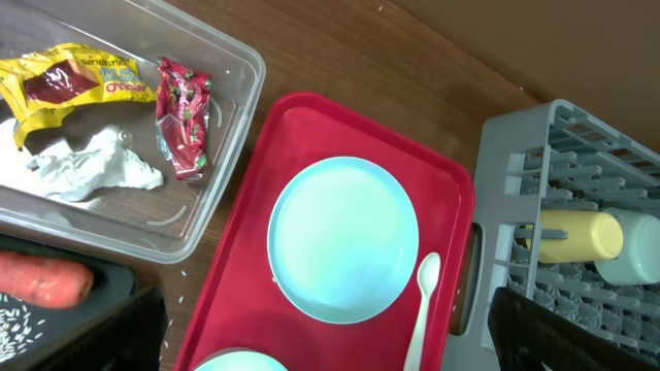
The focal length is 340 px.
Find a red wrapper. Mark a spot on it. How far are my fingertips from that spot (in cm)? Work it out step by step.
Where the fingertips would meet: pixel (326, 304), depth ≈ 9.5 cm
Red wrapper: pixel (184, 114), depth ≈ 32.8 cm
Ahead = object depth - fingertip depth = 32.8 - 9.5 = 23.3 cm
Right of the fingertips ≈ -14.3 cm
Down from the fingertips ≈ -10.4 cm
Total distance = √(ahead² + right² + down²) = √(23.3² + (-14.3)² + (-10.4)²) = 29.2 cm
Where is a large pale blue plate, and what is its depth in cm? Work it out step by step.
Position in the image: (342, 239)
Edges: (342, 157), (342, 324)
Size in the image = 324 - 157 = 167 px
Real size ≈ 18.7 cm
Distance from the camera = focal length × real size / size in the image = 340 × 18.7 / 167 = 38.1 cm
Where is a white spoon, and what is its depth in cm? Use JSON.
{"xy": [422, 310], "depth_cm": 41.6}
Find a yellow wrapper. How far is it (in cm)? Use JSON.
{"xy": [62, 82], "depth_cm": 26.6}
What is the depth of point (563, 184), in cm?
52.8
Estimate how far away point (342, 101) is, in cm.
41.8
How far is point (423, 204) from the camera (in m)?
0.443
